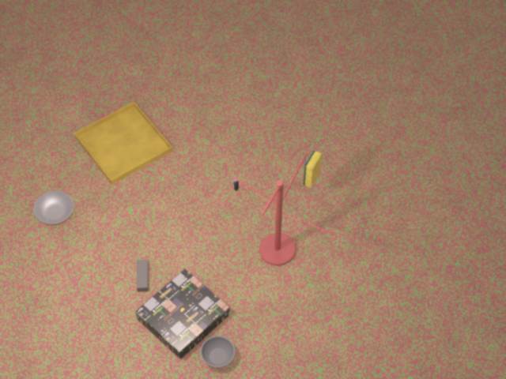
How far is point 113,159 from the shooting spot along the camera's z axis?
3133 millimetres

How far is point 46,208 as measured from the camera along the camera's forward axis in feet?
9.925

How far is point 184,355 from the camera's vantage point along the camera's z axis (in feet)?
8.998

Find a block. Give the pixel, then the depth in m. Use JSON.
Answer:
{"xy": [142, 275], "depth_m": 2.865}

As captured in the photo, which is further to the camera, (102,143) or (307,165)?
(102,143)

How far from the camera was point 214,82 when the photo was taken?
3322 mm

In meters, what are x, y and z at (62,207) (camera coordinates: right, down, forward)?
(-0.584, 0.055, 3.028)

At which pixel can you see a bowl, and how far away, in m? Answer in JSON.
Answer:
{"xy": [54, 207], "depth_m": 3.028}

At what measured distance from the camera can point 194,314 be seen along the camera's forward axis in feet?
9.067

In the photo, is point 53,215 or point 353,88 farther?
point 353,88

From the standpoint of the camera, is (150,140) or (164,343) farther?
(150,140)

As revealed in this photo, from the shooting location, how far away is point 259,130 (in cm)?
320.4

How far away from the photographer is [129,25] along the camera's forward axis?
3.474 meters

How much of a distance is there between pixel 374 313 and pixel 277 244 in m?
0.347

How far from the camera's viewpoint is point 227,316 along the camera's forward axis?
280.9 cm

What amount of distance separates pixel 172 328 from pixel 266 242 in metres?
0.403

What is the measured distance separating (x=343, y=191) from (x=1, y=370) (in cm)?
114.8

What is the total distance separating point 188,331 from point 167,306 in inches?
3.91

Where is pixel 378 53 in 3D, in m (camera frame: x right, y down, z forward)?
(0.432, -0.470, 3.398)
